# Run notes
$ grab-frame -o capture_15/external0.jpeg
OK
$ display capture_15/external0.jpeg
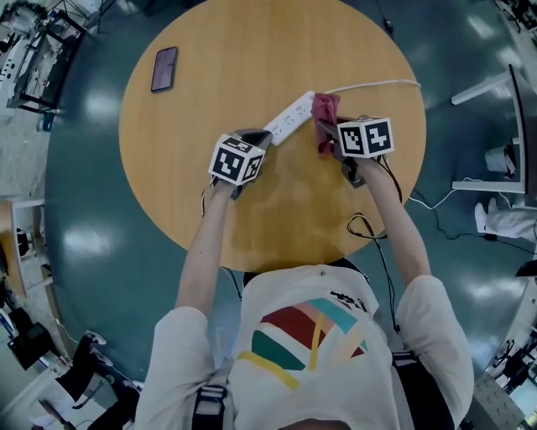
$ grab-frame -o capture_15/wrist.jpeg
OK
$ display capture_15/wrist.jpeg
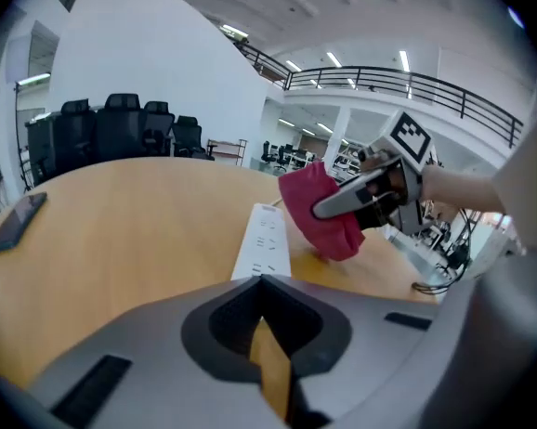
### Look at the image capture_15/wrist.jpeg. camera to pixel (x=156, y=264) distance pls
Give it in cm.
13.4 cm

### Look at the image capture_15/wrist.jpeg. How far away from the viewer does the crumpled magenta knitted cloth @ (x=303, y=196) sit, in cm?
19.6 cm

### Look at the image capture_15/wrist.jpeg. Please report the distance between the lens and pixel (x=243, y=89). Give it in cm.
232.8 cm

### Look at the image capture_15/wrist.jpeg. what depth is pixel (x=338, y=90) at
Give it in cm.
276.9 cm

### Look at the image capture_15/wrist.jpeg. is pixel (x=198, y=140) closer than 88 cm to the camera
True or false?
False

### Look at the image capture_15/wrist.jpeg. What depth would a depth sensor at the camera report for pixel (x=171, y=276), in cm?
13.1 cm

